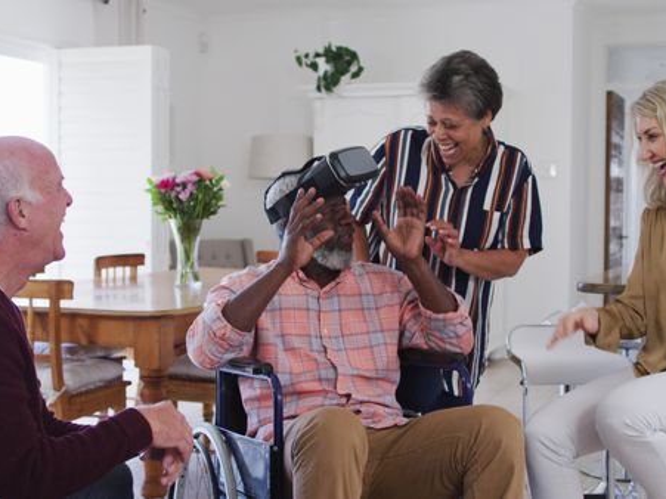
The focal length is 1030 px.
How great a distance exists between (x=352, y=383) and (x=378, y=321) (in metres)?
0.17

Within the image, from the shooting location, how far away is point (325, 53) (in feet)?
23.2

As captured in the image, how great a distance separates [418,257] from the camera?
223cm

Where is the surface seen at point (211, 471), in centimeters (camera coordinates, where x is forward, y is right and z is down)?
(212, -25, 46)

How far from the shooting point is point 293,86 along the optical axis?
784 centimetres

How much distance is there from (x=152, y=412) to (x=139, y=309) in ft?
6.02

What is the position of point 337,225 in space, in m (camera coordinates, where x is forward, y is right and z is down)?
(2.25, 0.01, -0.05)

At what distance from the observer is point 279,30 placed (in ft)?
25.8

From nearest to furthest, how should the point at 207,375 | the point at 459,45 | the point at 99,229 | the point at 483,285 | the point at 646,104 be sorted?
the point at 646,104 < the point at 483,285 < the point at 207,375 < the point at 99,229 < the point at 459,45

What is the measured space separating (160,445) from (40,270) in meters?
0.34

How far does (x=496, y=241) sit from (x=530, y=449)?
59cm

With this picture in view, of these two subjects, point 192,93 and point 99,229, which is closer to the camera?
point 99,229

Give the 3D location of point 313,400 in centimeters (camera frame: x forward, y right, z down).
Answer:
(225, -4, 33)

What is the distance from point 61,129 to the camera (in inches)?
248

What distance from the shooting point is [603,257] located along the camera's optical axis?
787 centimetres

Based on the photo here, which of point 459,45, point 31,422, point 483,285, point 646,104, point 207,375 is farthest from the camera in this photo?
point 459,45

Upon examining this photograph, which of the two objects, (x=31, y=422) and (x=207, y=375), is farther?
(x=207, y=375)

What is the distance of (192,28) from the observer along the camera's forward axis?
7.83m

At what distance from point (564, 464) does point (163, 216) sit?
2.42m

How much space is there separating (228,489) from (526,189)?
41.7 inches

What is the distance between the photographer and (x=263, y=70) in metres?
7.93

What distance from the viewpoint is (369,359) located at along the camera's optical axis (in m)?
2.31

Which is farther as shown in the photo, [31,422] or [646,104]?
[646,104]
